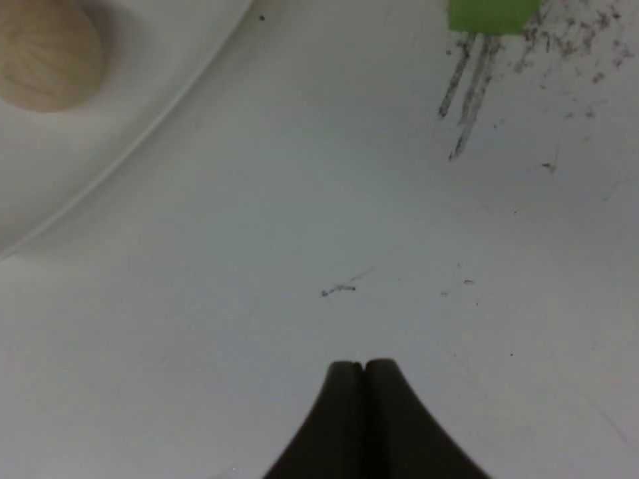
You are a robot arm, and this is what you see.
the surface at (590,225) further than 20 inches from cam
Answer yes or no.
=> No
distance from camera to the surface at (77,167)? Roughly is fine. Reply in plain English.
=> The depth is 11 inches.
How much distance separates the camera from the surface at (163,20)? Roughly is fine. Reply in plain English.
=> Around 12 inches.
